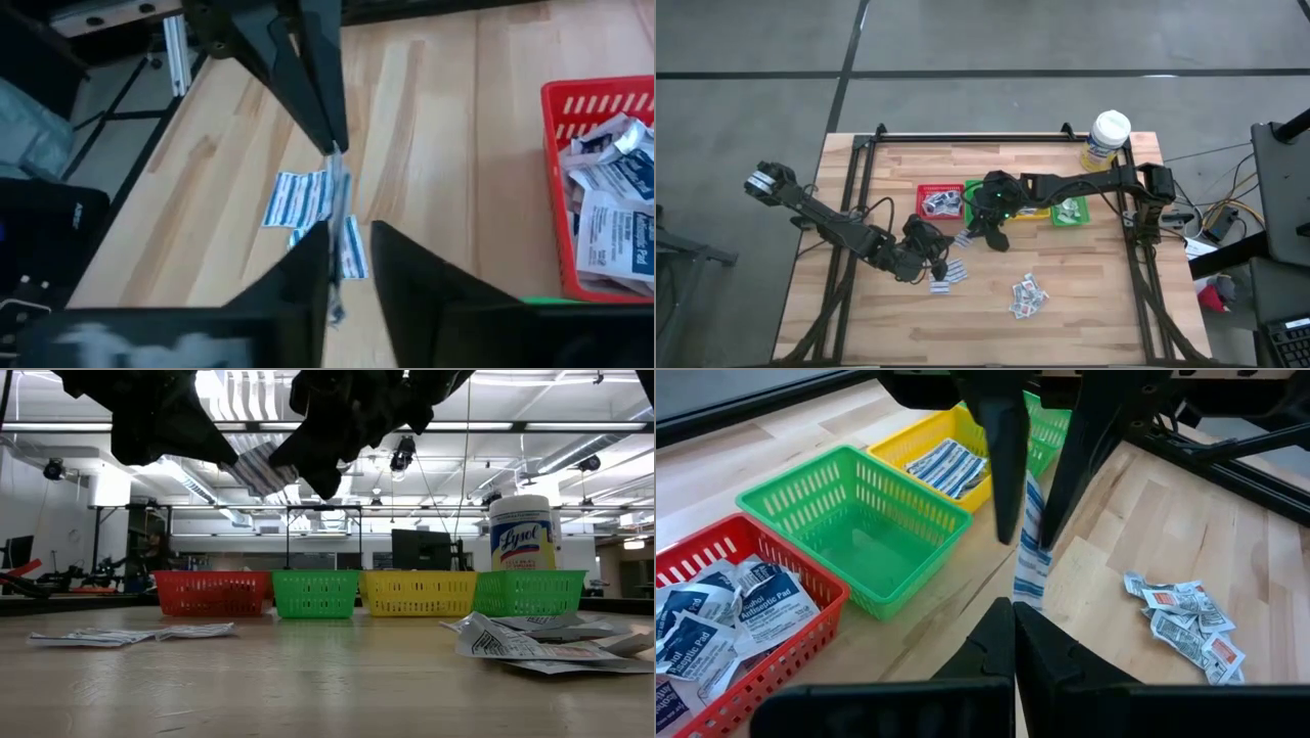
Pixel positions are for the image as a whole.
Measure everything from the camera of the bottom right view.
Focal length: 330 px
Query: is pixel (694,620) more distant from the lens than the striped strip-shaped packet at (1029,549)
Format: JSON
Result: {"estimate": true}
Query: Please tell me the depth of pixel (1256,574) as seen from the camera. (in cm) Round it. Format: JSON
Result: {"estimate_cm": 40}
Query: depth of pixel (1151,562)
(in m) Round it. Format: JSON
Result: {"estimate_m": 0.38}
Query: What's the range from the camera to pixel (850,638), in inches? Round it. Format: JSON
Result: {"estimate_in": 10}
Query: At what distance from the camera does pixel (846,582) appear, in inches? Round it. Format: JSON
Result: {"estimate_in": 9}
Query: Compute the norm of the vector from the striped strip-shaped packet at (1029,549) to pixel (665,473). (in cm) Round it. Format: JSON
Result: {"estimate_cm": 39}
